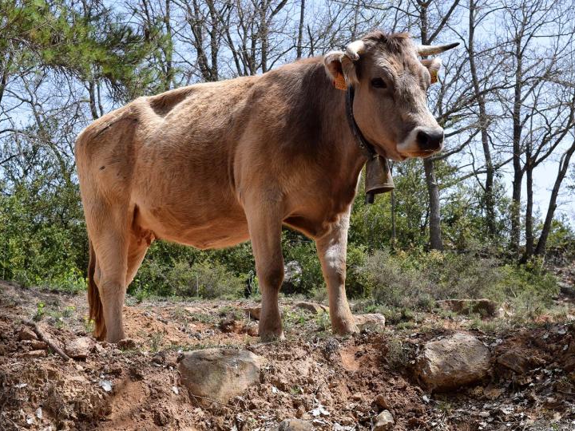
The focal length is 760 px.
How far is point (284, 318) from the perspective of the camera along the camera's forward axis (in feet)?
31.7

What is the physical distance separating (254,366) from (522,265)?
14.8m

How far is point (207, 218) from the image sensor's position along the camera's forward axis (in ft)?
22.3

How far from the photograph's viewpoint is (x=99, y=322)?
746cm

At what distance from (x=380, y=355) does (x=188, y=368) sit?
141 cm

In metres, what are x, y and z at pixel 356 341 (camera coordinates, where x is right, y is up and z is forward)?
(0.52, -0.95, 5.74)

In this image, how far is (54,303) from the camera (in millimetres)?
10638

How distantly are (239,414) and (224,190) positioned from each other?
220 cm

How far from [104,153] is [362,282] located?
23.0 ft

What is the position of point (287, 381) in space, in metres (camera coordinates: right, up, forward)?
(0.00, -1.13, 5.18)

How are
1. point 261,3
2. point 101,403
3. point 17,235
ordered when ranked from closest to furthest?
point 101,403
point 17,235
point 261,3

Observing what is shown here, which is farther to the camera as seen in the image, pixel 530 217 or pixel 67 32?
pixel 530 217

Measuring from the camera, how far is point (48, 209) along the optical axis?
19019mm

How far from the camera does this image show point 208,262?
16.6m

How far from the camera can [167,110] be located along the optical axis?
24.5ft

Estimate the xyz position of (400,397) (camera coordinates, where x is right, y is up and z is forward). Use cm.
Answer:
(78, -126, 520)

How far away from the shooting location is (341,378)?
17.5 feet

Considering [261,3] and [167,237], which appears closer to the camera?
[167,237]

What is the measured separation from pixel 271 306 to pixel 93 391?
1571 millimetres

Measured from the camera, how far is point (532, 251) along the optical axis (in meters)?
20.3

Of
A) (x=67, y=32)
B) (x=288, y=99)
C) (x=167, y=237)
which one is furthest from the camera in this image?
(x=67, y=32)

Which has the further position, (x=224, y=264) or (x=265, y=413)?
(x=224, y=264)

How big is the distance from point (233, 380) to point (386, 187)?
73.1 inches
